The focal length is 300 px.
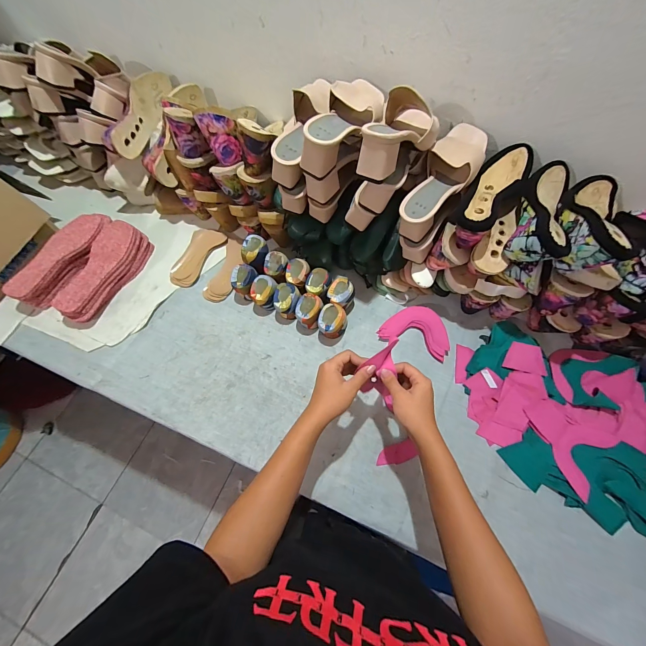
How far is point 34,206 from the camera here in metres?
0.668

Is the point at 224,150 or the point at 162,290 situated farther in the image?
the point at 162,290

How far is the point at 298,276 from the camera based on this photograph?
25.06 inches

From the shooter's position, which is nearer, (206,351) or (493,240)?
(493,240)

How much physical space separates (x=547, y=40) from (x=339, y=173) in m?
0.331

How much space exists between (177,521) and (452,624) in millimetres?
1212

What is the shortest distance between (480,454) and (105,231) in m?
0.911

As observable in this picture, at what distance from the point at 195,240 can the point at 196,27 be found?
0.414m

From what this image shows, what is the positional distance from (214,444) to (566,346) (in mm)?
726

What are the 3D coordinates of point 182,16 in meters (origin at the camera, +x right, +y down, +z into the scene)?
(-0.277, -0.604, 0.591)

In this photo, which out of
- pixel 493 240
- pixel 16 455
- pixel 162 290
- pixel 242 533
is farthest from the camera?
pixel 16 455

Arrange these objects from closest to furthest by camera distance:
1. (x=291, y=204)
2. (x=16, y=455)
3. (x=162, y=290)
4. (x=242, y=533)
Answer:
(x=242, y=533) < (x=291, y=204) < (x=162, y=290) < (x=16, y=455)

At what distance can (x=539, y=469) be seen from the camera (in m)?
0.518

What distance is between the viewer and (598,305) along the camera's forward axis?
50.2 cm

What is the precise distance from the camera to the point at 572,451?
52.4 cm

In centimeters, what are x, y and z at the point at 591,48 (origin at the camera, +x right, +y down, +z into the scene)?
(36.7, -37.5, 40.9)

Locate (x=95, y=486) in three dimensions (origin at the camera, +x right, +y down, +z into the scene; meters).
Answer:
(-0.881, 0.634, 1.160)

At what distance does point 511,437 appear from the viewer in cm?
54.3

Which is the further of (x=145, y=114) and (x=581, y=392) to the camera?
(x=145, y=114)

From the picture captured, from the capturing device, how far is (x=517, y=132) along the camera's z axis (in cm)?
52.2

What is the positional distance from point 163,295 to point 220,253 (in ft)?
0.535

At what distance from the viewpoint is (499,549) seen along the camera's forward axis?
1.060 ft

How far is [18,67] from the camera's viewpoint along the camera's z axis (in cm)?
59.1
